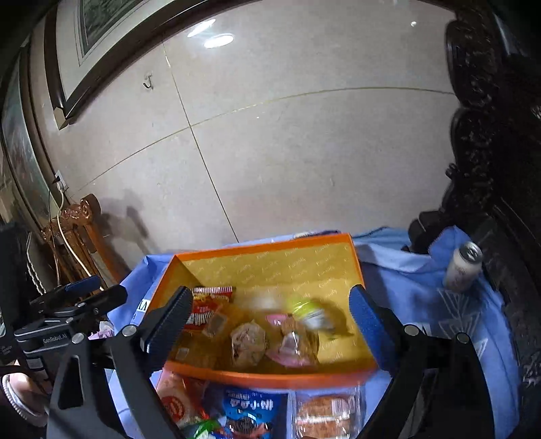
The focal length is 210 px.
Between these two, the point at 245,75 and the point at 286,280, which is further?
the point at 286,280

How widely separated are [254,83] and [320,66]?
4.39 inches

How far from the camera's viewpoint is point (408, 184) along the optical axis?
1.121 ft

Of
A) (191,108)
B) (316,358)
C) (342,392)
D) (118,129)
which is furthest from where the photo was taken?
(118,129)

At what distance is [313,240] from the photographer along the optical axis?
33.7 centimetres

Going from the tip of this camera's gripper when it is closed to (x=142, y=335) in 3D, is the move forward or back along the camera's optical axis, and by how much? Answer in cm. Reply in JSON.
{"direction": "back", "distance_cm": 6.3}

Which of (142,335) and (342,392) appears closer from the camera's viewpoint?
(142,335)

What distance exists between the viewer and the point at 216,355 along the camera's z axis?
0.30 meters

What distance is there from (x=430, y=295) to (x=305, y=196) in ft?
1.01

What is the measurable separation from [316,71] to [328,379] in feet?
1.37

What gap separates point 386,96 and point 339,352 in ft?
1.38

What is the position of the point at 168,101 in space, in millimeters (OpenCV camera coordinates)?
(-198, -246, 307)

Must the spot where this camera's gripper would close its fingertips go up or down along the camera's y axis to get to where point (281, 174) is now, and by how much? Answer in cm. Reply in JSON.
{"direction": "up", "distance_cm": 14.0}

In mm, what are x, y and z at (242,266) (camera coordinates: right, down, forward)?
(-55, 70, 391)

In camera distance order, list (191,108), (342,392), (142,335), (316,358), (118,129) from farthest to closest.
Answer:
(118,129) → (191,108) → (316,358) → (342,392) → (142,335)

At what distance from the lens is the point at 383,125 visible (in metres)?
0.28

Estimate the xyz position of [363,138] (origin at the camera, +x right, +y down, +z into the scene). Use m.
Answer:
(0.157, -0.157, 0.310)

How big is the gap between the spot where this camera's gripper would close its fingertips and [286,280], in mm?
281

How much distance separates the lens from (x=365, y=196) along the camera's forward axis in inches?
14.87

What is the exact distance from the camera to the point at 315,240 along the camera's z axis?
336 mm

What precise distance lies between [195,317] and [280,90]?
1.407 feet

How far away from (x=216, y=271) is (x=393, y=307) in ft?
1.13

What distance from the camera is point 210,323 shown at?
306mm

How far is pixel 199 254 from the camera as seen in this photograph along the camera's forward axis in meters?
0.38

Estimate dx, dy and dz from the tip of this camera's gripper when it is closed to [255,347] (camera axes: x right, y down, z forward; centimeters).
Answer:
(-2.5, 13.4, 13.7)

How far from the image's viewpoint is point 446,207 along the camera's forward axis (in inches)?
10.37

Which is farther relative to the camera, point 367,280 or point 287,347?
point 367,280
